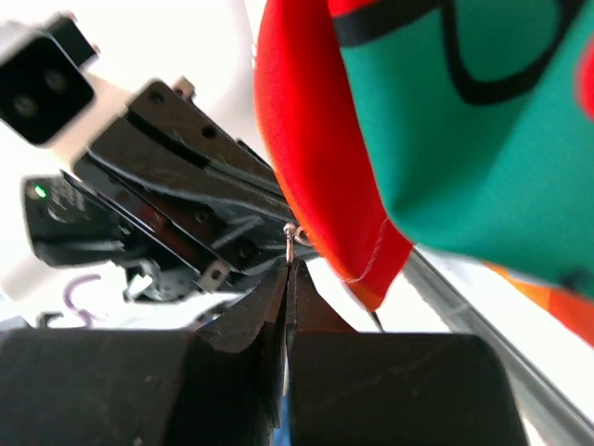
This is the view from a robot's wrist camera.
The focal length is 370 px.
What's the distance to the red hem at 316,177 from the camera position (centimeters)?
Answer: About 8.4 cm.
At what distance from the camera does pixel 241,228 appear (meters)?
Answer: About 0.177 m.
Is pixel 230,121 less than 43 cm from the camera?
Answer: Nope.
